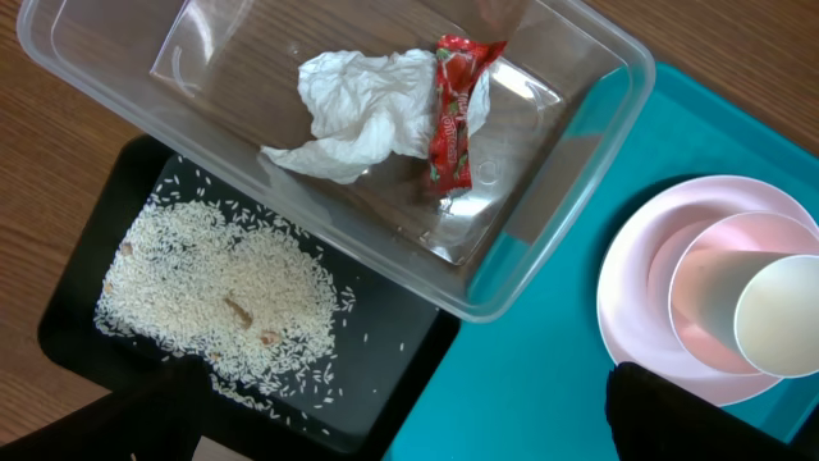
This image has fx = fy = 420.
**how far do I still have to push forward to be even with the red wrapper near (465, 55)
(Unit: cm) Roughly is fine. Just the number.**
25

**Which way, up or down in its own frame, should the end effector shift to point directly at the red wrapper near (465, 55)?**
up

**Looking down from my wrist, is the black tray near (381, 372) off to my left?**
yes

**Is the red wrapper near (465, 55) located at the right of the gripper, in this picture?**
yes

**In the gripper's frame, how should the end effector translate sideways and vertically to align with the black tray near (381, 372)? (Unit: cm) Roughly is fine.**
left: 2, down: 19

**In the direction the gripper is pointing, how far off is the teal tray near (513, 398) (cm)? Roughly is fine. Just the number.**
18

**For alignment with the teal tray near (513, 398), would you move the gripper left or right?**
right

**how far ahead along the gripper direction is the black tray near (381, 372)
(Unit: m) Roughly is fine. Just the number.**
0.19

